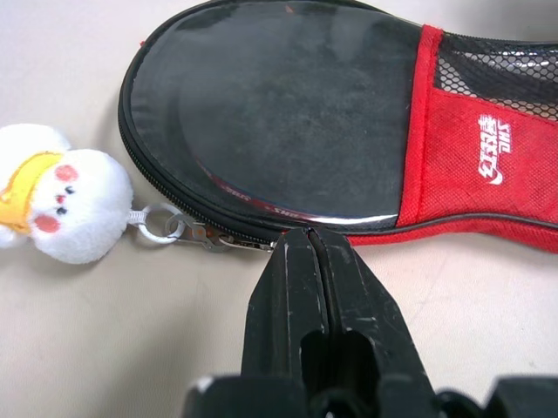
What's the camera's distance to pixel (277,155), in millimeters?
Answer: 150
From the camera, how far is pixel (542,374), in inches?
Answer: 5.4
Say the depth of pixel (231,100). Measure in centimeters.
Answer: 16.0
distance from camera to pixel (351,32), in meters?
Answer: 0.185
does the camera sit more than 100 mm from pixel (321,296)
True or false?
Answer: False
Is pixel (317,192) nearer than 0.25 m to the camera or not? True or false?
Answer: True
